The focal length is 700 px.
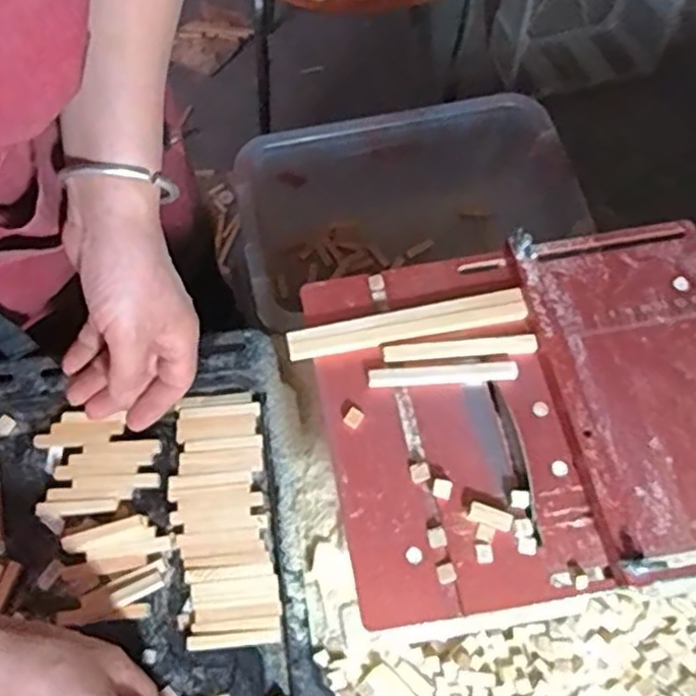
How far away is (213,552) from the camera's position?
0.472 meters

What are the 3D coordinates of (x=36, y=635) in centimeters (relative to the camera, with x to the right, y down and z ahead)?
(-16.5, 15.2, 35.9)

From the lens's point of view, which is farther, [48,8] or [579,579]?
[579,579]

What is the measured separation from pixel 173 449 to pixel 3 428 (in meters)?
0.130

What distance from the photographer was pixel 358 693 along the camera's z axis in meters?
0.446

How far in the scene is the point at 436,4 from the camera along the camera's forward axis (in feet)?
4.990

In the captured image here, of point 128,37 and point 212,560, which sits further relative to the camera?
point 212,560

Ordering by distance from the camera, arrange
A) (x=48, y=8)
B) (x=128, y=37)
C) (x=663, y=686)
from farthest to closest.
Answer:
(x=663, y=686) > (x=128, y=37) > (x=48, y=8)

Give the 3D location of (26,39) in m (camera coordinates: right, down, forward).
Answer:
(-0.121, -0.116, 0.249)

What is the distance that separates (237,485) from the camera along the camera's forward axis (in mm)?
491

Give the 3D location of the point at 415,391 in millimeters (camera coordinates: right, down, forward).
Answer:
(37, 24, 400)

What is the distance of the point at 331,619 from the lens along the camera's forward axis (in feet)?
1.510

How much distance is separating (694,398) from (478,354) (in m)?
0.116

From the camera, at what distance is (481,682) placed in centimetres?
45.1

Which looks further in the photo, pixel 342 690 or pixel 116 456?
pixel 116 456

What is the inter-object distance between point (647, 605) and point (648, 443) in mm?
139

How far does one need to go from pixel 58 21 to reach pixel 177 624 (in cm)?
36.8

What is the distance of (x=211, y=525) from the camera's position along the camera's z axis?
0.479 metres

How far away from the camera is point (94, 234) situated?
37.7 centimetres

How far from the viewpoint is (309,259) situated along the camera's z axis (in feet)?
2.283

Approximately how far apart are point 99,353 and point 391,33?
1.368 meters

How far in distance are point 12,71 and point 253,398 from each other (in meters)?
0.302

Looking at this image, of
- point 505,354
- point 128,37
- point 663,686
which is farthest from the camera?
point 663,686
